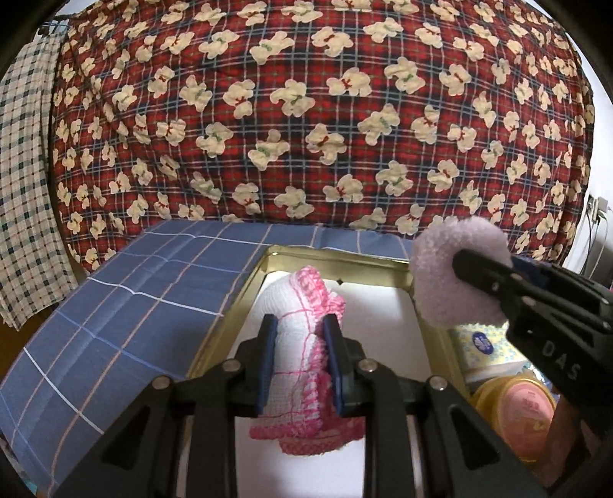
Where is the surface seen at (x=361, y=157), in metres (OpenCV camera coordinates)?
(0.112, -0.190, 0.386)

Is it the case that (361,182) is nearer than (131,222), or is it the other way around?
(361,182)

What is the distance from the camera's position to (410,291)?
28.8 cm

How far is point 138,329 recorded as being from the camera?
21.8 cm

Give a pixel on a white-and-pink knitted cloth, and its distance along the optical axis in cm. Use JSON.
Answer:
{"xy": [302, 302], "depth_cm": 12.4}

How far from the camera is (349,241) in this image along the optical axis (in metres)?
0.43

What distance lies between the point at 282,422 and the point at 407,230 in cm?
48.2

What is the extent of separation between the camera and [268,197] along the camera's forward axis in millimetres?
449

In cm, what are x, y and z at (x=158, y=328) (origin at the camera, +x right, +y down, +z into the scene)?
(-16.2, 7.6, 22.5)

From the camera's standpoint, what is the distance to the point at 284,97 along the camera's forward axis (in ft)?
1.08

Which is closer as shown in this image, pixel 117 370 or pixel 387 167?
pixel 117 370

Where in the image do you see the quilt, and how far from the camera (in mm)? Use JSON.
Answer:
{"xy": [306, 114], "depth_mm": 345}

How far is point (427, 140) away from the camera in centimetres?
34.8

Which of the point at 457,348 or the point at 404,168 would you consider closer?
the point at 457,348

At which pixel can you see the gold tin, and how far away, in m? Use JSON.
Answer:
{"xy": [238, 302], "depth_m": 0.215}

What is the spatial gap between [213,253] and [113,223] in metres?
0.44

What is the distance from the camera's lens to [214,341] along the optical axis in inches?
6.83

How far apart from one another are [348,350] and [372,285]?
0.23 meters

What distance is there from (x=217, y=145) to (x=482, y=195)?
58.0 cm

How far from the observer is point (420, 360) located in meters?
0.20
